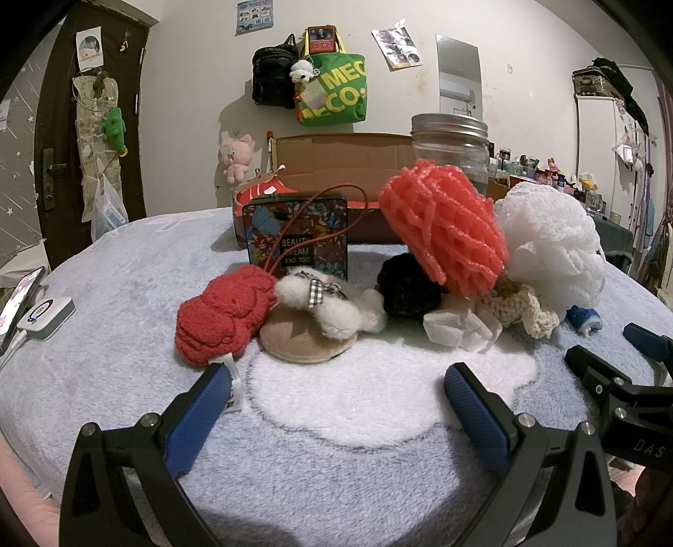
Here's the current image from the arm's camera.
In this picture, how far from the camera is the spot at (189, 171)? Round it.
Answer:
45 inches
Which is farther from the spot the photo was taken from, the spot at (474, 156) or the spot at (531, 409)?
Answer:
the spot at (474, 156)
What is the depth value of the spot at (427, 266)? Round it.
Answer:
4 inches
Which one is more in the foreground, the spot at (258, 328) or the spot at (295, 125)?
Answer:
the spot at (258, 328)
